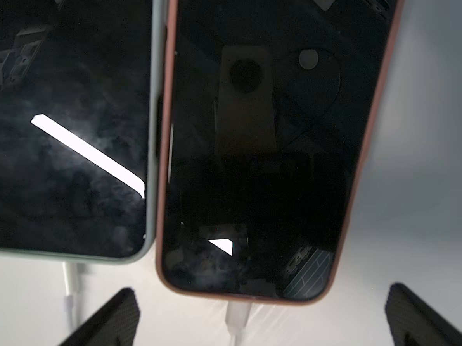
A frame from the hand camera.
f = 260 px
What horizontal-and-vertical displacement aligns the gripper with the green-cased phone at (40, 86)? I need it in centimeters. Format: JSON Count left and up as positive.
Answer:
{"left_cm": 7.2, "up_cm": 6.5}
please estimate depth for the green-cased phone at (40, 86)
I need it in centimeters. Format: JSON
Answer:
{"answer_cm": 8.8}
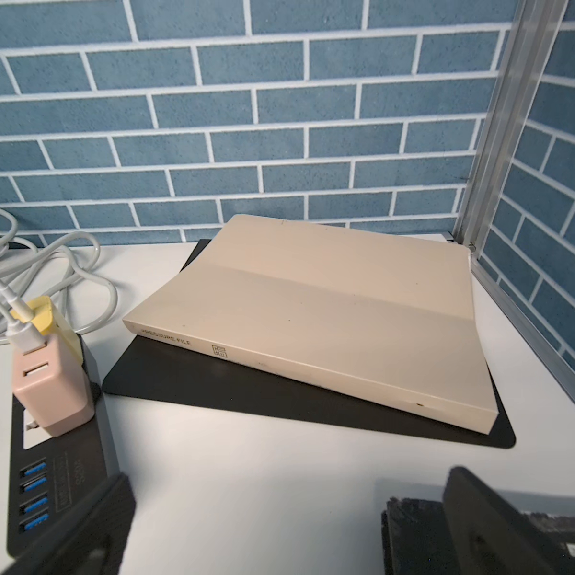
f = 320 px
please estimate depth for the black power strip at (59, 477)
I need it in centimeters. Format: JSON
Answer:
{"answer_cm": 17.9}
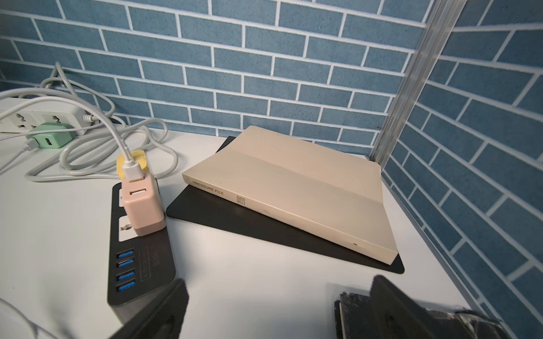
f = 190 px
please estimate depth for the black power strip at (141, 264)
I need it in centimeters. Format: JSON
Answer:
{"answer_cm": 16.7}
